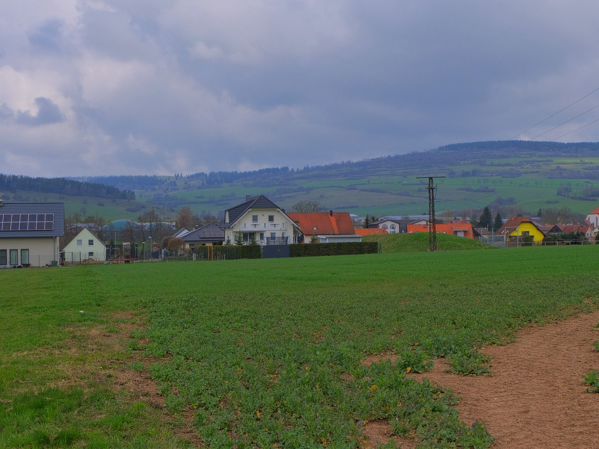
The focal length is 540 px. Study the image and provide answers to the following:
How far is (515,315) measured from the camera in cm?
1210

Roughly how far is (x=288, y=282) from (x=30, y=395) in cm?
1665

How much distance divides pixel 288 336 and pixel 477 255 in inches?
1206

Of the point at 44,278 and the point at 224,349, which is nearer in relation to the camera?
the point at 224,349

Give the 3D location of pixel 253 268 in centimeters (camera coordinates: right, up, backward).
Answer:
(-282, -272, -3353)

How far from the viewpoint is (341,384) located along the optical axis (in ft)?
24.3

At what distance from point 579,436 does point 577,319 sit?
693 centimetres

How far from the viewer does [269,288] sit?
831 inches

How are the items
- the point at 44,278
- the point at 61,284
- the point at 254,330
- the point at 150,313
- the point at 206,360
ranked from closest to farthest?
1. the point at 206,360
2. the point at 254,330
3. the point at 150,313
4. the point at 61,284
5. the point at 44,278

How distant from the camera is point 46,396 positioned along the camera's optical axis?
23.5 feet

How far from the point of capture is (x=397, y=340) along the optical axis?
10.0m

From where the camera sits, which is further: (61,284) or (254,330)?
(61,284)

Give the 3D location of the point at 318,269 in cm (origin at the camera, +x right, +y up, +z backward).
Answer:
(106, -256, -3090)

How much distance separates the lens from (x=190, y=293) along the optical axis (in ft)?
65.1

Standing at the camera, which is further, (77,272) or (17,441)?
(77,272)

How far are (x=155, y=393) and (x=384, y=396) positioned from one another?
10.9 feet

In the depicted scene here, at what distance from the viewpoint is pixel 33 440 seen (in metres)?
5.67

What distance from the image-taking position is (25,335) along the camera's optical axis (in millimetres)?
11498

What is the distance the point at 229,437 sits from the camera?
583 cm

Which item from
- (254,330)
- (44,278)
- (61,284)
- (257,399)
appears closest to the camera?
(257,399)

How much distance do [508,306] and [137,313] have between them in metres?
10.0

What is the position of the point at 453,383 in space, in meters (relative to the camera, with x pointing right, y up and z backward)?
(2.09, -2.17, -7.35)

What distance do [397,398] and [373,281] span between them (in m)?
17.1
